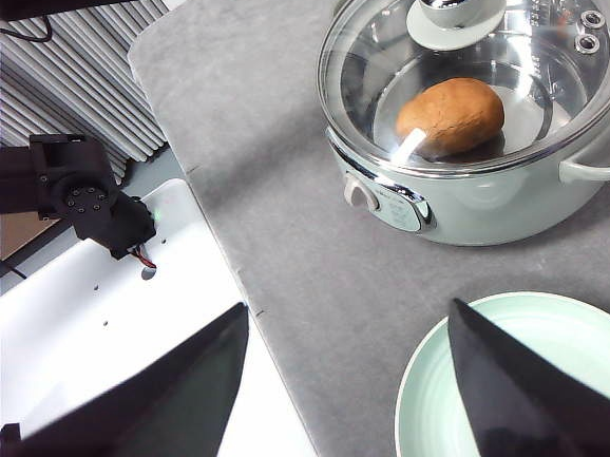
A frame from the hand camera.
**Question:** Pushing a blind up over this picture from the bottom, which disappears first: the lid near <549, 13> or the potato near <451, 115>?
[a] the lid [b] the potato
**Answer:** b

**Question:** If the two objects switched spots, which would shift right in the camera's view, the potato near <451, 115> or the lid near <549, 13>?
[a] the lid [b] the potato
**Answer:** b

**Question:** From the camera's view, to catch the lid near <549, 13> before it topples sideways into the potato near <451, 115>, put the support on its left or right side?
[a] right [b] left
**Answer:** b

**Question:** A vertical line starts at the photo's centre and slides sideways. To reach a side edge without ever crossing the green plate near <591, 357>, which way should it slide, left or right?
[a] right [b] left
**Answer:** b

